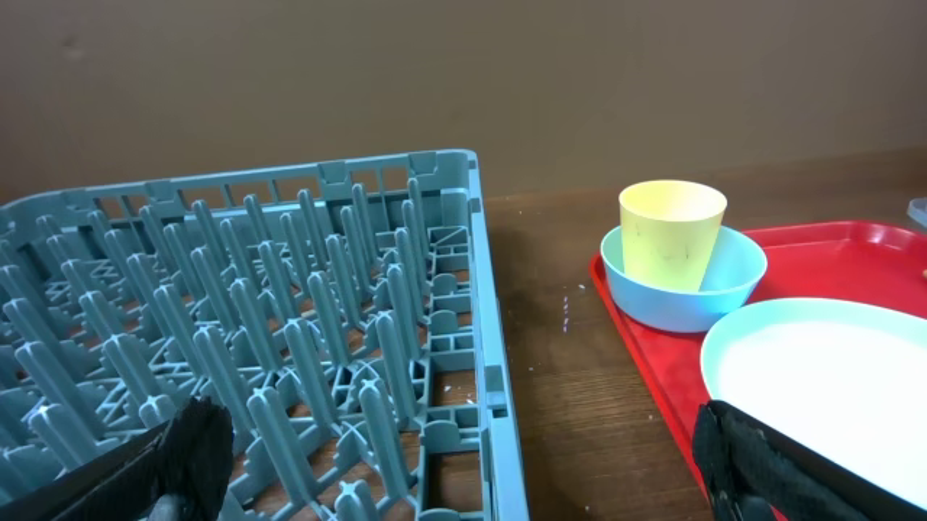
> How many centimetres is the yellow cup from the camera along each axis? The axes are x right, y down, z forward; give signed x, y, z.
[15.1, -2.2, 33.2]
